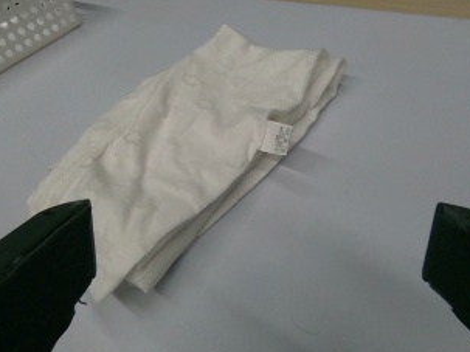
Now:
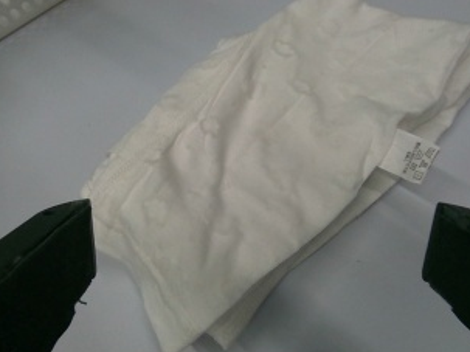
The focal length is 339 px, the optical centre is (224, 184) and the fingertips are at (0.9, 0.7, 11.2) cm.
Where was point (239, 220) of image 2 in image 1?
[154, 199]
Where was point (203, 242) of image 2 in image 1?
[125, 214]
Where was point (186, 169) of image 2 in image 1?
[114, 170]
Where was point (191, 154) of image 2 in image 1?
[118, 159]
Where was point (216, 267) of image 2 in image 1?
[134, 229]
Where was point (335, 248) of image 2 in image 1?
[235, 214]
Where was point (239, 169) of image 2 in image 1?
[157, 167]
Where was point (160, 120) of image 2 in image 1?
[92, 137]
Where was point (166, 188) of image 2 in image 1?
[96, 182]
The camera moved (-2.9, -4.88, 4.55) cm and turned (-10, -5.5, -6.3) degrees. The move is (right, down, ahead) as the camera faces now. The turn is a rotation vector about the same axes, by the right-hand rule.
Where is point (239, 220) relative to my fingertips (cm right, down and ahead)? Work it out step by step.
In image 1: (154, 199)
Lens distortion: small
Corrected for the turn = (154, 199) rotated by (10, 5.5, 6.3) degrees = (189, 134)
Parallax in y = 134 - 220 = -86 px
Pixels from centre = 134 - 184 = -50 px
Depth = (focal length * move down - pixels from centre * move ahead) / parallax = (339 * (-4.88) - (-50) * 4.55) / (-86) = (-1654.32 - (-227.5)) / (-86) = -1426.82 / (-86) = 16.6 cm
Right of the camera = (x - centre x) * depth / focal length = (239 - 224) * 16.6 / 339 = 0.7 cm
Down from the camera = (y - centre y) * depth / focal length = (220 - 184) * 16.6 / 339 = 1.8 cm
Offset = (right, down, depth) - fingertips = (0.7, 1.8, 16.6) - (0.9, 0.7, 11.2) = (-0.2, 1.1, 5.4) cm
Between the fingers? no
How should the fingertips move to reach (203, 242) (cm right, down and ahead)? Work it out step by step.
In image 1: (125, 214)
Lens distortion: small
Corrected for the turn = (125, 214) rotated by (10, 5.5, 6.3) degrees = (160, 146)
Parallax in y = 146 - 242 = -96 px
Pixels from centre = 146 - 184 = -38 px
Depth = (focal length * move down - pixels from centre * move ahead) / parallax = (339 * (-4.88) - (-38) * 4.55) / (-96) = (-1654.32 - (-172.9)) / (-96) = -1481.42 / (-96) = 15.4 cm
Right of the camera = (x - centre x) * depth / focal length = (203 - 224) * 15.4 / 339 = -1.0 cm
Down from the camera = (y - centre y) * depth / focal length = (242 - 184) * 15.4 / 339 = 2.6 cm
Offset = (right, down, depth) - fingertips = (-1.0, 2.6, 15.4) - (0.9, 0.7, 11.2) = (-1.9, 1.9, 4.2) cm
Between the fingers? no
